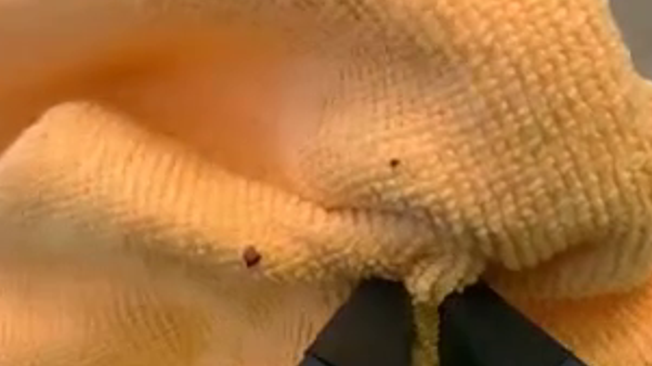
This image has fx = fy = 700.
How much distance separates the camera from the spot at (x=455, y=263)?
1) 3.7 inches 2) 1.8 inches 3) 7.8 inches 4) 16.3 inches
1) 3.7 inches

Distance from the spot at (x=152, y=237) to the spot at (x=562, y=217)?
1) 2.4 inches 2) 1.1 inches 3) 1.6 inches
1) 2.4 inches

Does the spot at (x=438, y=66) fall at a range of less than 2 inches from the camera?
1) Yes 2) No
2) No

Could you estimate how far the spot at (x=152, y=237) is from the camera?
1) 1.7 inches 2) 4.3 inches 3) 1.1 inches 4) 2.7 inches
2) 4.3 inches

the depth at the spot at (x=475, y=83)?
1) 0.7 inches 2) 3.5 inches 3) 1.6 inches
2) 3.5 inches

Estimate the distance between the camera and the spot at (x=562, y=217).
1) 3.6 inches 2) 7.7 inches 3) 16.4 inches
1) 3.6 inches

